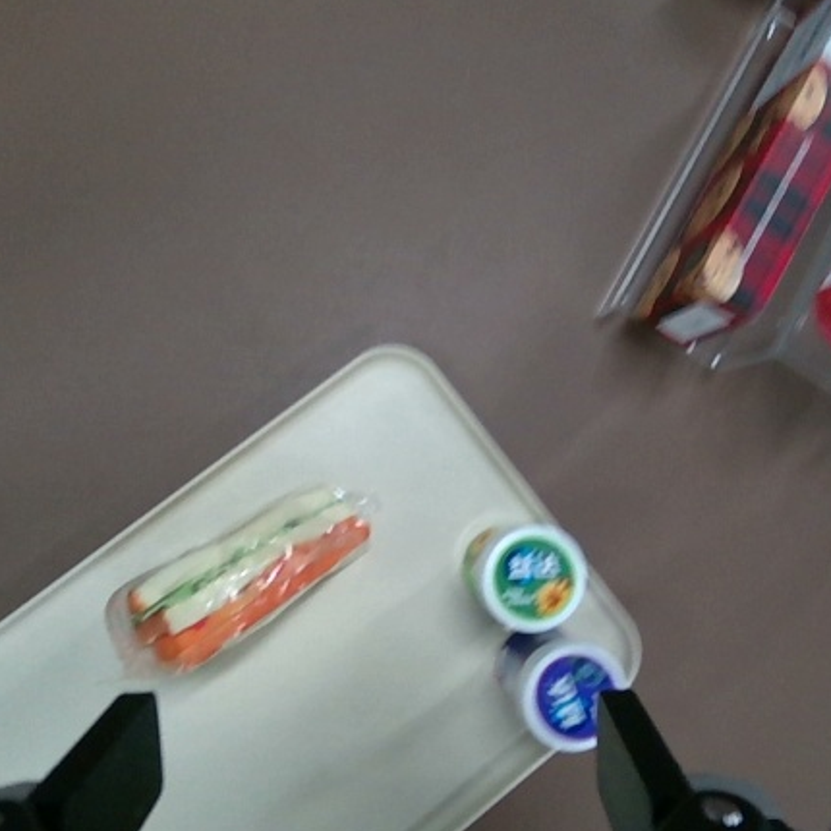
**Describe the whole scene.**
A pale tray on a brown surface holds a wrapped sandwich-like item and two small containers with white-rimmed lids, one green and one blue. At the upper right, a red plaid package with cookie pictures sits in a clear plastic holder. Two black gripper fingers reach in from the bottom edge.

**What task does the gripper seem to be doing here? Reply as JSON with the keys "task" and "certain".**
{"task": "picking up or placing food items on a tray", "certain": false}

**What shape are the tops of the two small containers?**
Round

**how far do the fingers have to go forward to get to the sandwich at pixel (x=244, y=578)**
9.2 inches

